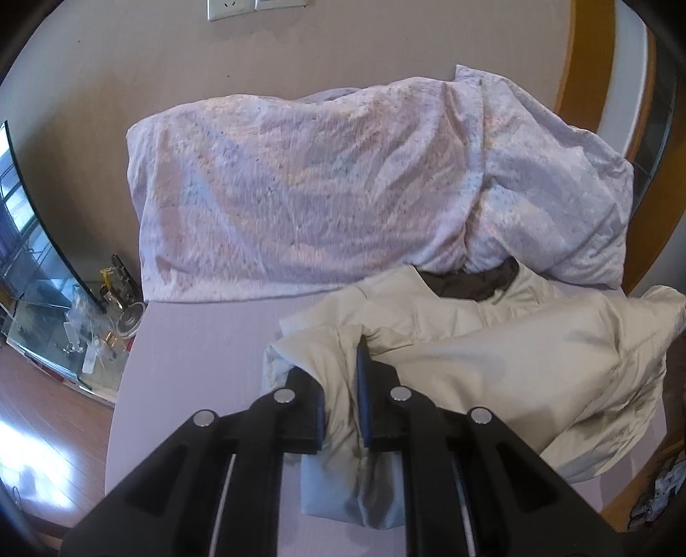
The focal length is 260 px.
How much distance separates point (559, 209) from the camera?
35.3 cm

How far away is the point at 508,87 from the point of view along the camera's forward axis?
0.293 m

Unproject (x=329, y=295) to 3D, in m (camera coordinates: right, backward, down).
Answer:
(-0.017, -0.387, 0.021)

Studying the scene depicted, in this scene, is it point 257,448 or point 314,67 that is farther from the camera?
point 314,67

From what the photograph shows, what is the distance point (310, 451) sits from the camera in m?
0.067

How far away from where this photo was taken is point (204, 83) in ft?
1.063

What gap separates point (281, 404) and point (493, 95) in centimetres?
49.4

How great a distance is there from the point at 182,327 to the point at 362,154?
376 mm

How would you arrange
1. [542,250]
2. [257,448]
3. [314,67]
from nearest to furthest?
[257,448] → [314,67] → [542,250]

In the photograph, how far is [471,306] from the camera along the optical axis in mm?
352

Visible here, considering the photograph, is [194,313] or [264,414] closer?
[264,414]

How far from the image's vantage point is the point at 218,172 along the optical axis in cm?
32.2

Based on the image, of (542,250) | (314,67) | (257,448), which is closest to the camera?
(257,448)

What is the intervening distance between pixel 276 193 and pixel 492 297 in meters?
0.381

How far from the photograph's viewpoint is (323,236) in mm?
375

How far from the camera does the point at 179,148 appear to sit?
0.305m

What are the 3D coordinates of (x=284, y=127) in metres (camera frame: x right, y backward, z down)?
(-0.076, -0.300, -0.202)

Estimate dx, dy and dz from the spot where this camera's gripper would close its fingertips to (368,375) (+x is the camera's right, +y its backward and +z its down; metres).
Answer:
(0.010, 0.038, 0.000)

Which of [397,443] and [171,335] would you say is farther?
[171,335]

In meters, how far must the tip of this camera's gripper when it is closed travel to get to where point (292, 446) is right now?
0.067

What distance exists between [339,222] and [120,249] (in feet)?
2.392

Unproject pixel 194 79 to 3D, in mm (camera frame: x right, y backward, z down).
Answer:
(-264, -315, -362)

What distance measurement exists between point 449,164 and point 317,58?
27.8cm

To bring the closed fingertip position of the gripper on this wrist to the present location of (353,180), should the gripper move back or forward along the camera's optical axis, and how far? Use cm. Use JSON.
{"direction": "forward", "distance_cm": 20.8}

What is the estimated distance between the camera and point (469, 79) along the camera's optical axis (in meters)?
0.301

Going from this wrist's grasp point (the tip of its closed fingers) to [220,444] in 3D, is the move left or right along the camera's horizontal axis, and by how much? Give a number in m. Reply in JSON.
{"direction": "left", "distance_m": 0.036}

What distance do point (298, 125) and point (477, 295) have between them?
14.73 inches
